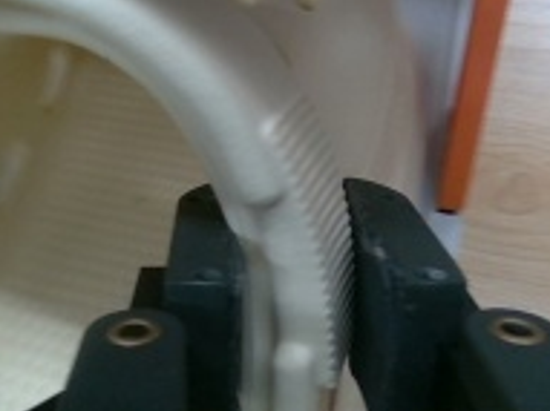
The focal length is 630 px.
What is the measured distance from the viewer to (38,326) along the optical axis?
7.03 inches

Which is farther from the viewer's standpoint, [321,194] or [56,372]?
[56,372]

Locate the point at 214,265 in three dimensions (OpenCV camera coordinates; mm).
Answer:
(-8, 8, 79)

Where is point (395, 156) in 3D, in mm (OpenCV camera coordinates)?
(34, -14, 180)

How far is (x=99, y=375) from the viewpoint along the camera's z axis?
64 mm

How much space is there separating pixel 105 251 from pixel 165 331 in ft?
0.392

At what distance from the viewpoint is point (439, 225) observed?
6.77 inches

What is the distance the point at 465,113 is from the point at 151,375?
0.120 meters

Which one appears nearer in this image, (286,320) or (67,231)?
(286,320)

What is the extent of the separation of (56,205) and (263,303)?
121 mm

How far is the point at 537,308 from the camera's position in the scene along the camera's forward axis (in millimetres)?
172

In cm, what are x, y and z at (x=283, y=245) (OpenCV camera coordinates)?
(0.1, 0.5, 8.2)

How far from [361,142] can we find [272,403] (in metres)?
0.092

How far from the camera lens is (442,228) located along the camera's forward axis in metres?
0.172

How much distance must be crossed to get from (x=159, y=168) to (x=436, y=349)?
0.420 ft

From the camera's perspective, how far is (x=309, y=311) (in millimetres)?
83

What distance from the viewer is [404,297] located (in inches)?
2.97

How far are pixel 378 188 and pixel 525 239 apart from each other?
0.306 ft

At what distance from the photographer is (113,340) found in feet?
0.228

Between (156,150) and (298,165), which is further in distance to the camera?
(156,150)

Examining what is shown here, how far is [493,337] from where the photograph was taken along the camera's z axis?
0.234 feet
